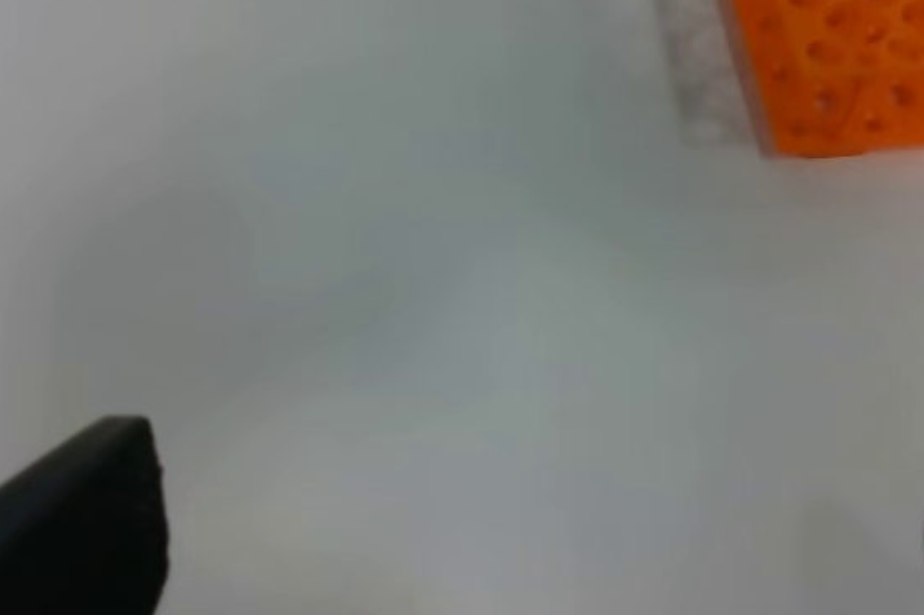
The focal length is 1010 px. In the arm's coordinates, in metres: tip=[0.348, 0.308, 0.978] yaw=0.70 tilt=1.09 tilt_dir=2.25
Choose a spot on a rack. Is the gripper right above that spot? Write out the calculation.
Rack: at (899, 29)
Spot straight below the gripper: below the picture
Gap right in the picture: about 0.141 m
Gap up in the picture: about 0.246 m
Picture right, in the arm's axes = (cos(yaw), sin(yaw)) = (cos(0.70), sin(0.70)) = (0.765, 0.644)
Picture up, in the arm's axes = (-sin(yaw), cos(yaw)) = (-0.644, 0.765)
Move = gap right * picture right + gap up * picture up = 0.141 * (0.765, 0.644) + 0.246 * (-0.644, 0.765) = (-0.051, 0.279) m
New position = tip + move = (0.348, 0.308) + (-0.051, 0.279) = (0.297, 0.587) m
Length of the move = sqrt((-0.051)^2 + 0.279^2) = 0.284 m
Lined up (within 0.02 m)? 0.284 >= 0.02, so no
